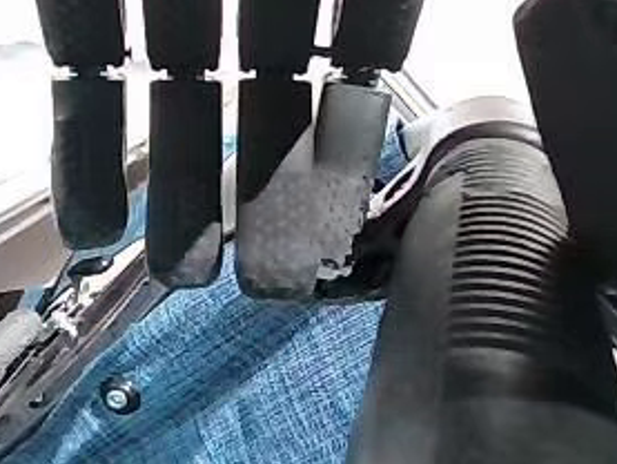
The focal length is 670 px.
Comparing point (526, 355) with point (308, 157), the nearer to the camera is point (526, 355).
In terms of distance to the camera, between point (439, 170) and point (598, 355) the larger belongs to point (439, 170).
Along the camera's viewing axis, point (114, 12) is 0.11 m out.
